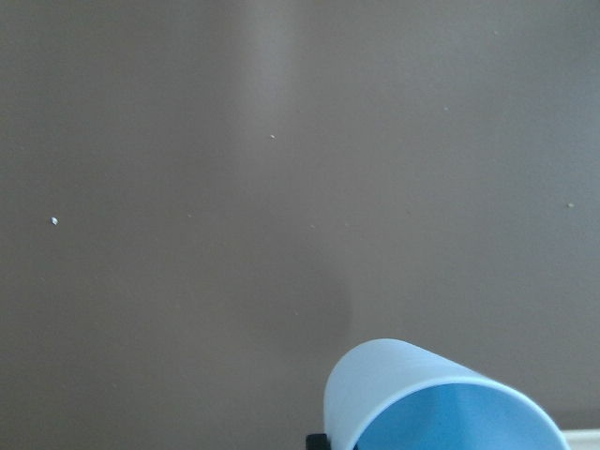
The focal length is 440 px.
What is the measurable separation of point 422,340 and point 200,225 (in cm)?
15.3

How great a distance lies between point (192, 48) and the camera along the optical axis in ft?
0.910

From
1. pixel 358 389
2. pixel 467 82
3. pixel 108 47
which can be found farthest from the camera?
pixel 467 82

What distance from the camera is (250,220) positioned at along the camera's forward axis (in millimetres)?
267

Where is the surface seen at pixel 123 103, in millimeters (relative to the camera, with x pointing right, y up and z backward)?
(-109, 76, -268)

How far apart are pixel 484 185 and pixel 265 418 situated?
20.0cm

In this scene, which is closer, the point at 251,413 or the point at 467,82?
the point at 251,413

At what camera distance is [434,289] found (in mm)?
273

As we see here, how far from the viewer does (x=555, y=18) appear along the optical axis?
0.308 meters

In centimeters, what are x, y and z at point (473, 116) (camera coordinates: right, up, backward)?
(11.6, 7.4, -29.1)

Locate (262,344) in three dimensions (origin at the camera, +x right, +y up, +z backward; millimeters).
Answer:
(-22, -69, -259)

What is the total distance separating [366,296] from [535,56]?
206 mm

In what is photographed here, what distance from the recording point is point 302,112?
279mm

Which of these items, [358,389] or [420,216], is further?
[420,216]

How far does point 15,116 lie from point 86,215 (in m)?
0.074

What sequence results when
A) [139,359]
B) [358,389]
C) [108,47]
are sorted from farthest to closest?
[108,47]
[139,359]
[358,389]

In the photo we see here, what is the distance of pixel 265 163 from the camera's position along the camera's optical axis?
272 mm

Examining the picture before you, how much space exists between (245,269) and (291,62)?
13.7 cm

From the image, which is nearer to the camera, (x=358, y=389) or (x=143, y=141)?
(x=358, y=389)

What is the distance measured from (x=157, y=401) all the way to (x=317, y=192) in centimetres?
15.4

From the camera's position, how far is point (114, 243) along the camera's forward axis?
0.257 m

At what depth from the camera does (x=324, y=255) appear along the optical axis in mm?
269

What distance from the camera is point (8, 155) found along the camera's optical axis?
10.13 inches
